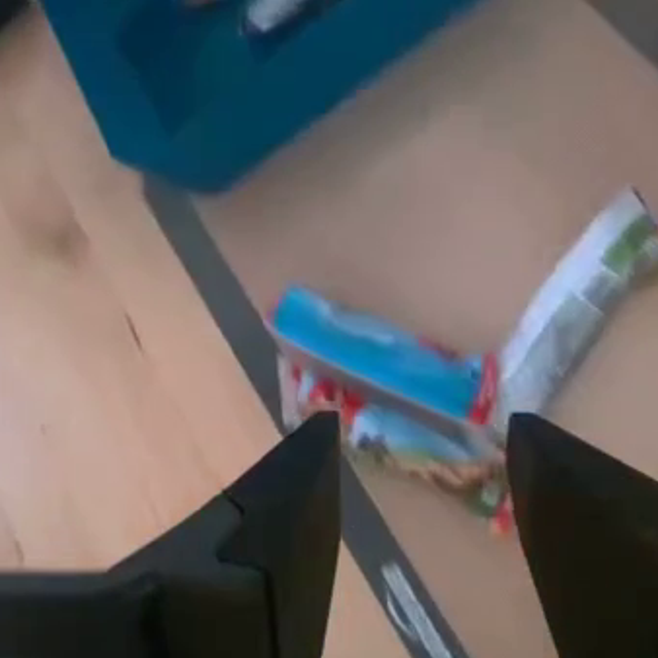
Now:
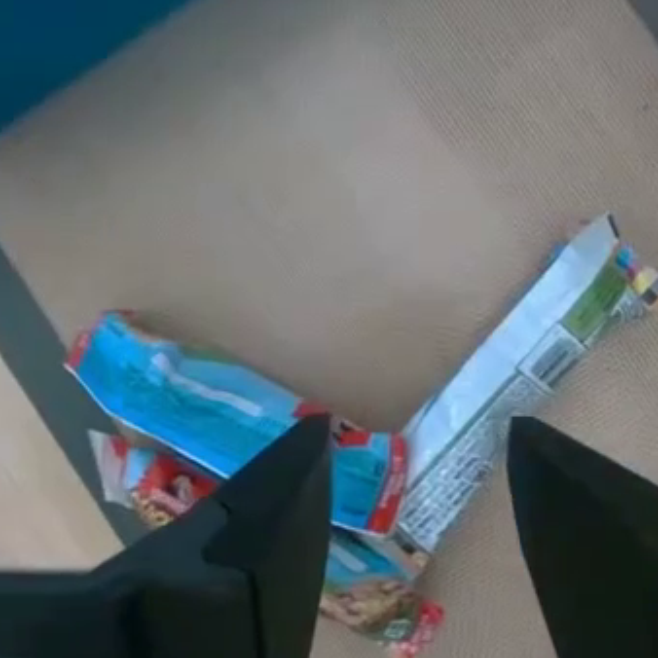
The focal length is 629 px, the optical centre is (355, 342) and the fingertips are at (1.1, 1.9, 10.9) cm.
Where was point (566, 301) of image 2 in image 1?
[604, 243]
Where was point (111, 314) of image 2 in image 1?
[294, 286]
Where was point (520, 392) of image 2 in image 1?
[575, 311]
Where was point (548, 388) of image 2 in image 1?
[596, 309]
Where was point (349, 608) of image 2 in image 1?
[454, 476]
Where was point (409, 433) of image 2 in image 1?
[496, 351]
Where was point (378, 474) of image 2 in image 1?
[475, 378]
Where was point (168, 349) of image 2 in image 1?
[332, 304]
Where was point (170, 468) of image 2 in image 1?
[330, 384]
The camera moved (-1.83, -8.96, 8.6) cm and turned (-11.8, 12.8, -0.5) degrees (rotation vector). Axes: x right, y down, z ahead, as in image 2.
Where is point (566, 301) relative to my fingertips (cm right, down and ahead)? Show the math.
Same point in image 1: (604, 243)
Lens distortion: small
Without the rotation = (604, 243) rotated by (11.8, -12.8, 0.5) degrees = (462, 116)
Shift in y = 116 - 301 = -185 px
Pixels from centre = 116 - 342 = -226 px
Depth = (focal length · move down - pixels from centre · move ahead) / shift = (629 · (-8.96) - (-226) · 8.6) / (-185) = (-5635.84 - (-1943.6)) / (-185) = -3692.24 / (-185) = 20.0 cm
Right of the camera = (x - centre x) · depth / focal length = (566 - 355) · 20.0 / 629 = 6.7 cm
Down from the camera = (y - centre y) · depth / focal length = (301 - 342) · 20.0 / 629 = -1.3 cm
Offset = (right, down, depth) - fingertips = (6.7, -1.3, 20.0) - (1.1, 1.9, 10.9) = (5.6, -3.2, 9.1) cm
Is that point where the fingertips would close? no
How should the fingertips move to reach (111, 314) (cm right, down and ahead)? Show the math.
Same point in image 1: (294, 286)
Lens distortion: small
Without the rotation = (294, 286) rotated by (11.8, -12.8, 0.5) degrees = (141, 143)
Shift in y = 143 - 314 = -171 px
Pixels from centre = 143 - 342 = -199 px
Depth = (focal length · move down - pixels from centre · move ahead) / shift = (629 · (-8.96) - (-199) · 8.6) / (-171) = (-5635.84 - (-1711.4)) / (-171) = -3924.44 / (-171) = 22.9 cm
Right of the camera = (x - centre x) · depth / focal length = (111 - 355) · 22.9 / 629 = -8.9 cm
Down from the camera = (y - centre y) · depth / focal length = (314 - 342) · 22.9 / 629 = -1.0 cm
Offset = (right, down, depth) - fingertips = (-8.9, -1.0, 22.9) - (1.1, 1.9, 10.9) = (-10.0, -2.9, 12.0) cm
Is that point where the fingertips would close? no
